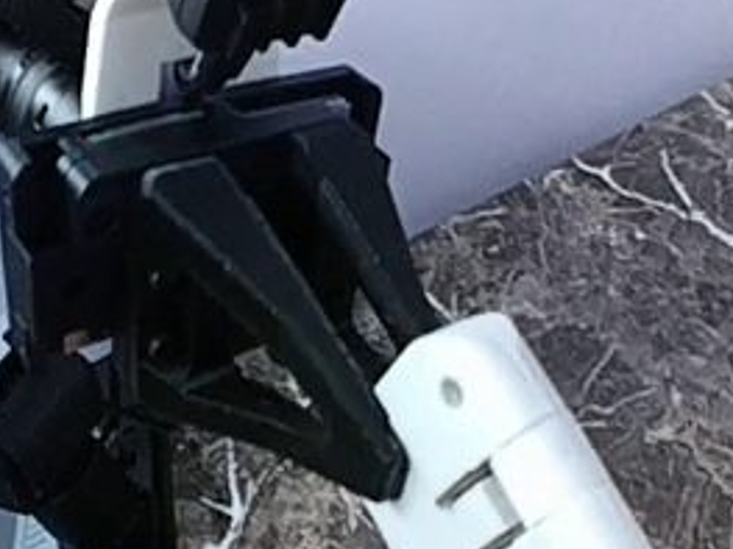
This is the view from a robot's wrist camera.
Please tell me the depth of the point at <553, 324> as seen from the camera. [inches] 22.5
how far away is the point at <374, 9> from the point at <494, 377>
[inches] 21.7
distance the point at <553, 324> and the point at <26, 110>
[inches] 15.3
